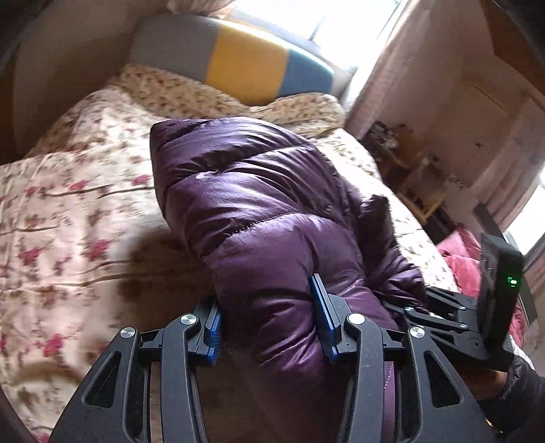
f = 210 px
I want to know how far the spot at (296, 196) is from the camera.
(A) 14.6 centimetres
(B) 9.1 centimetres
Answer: (A) 14.6 centimetres
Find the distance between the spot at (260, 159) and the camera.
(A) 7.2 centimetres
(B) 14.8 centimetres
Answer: (B) 14.8 centimetres
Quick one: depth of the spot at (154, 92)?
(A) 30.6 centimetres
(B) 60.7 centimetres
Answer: (B) 60.7 centimetres
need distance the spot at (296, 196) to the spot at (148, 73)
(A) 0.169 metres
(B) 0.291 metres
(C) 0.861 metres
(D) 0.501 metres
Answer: (C) 0.861 metres
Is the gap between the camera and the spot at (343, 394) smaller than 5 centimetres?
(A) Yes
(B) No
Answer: (B) No
